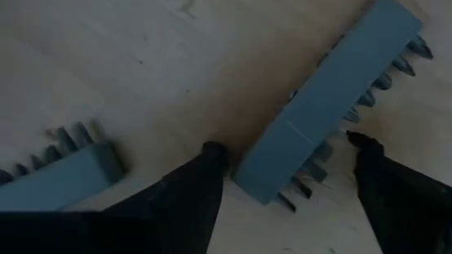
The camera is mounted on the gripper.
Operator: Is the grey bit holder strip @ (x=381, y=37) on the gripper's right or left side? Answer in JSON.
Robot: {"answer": "right"}
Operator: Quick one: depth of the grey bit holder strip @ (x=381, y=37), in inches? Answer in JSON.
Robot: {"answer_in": 3.3}
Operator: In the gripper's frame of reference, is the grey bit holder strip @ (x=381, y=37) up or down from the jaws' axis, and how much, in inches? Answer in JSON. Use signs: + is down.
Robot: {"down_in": -1.9}
